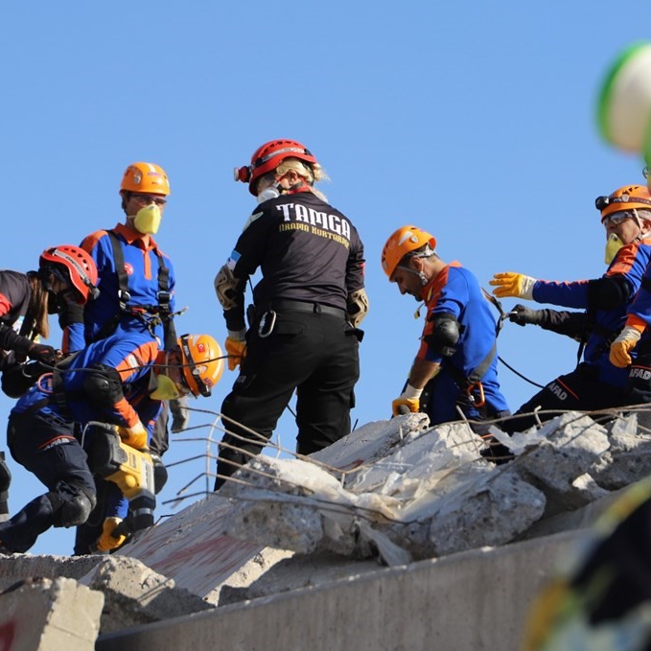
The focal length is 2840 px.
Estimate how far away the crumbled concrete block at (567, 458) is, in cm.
785.2
